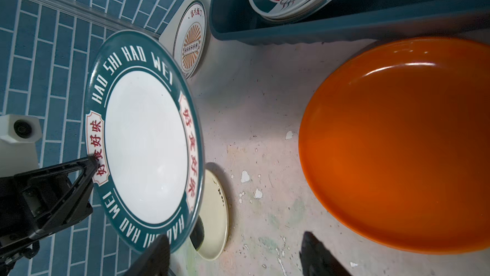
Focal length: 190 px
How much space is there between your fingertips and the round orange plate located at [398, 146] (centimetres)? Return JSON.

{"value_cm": 15.7}

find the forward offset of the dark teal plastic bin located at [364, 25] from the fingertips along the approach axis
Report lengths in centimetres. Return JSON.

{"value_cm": 7.4}

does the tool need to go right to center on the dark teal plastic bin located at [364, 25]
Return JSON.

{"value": true}

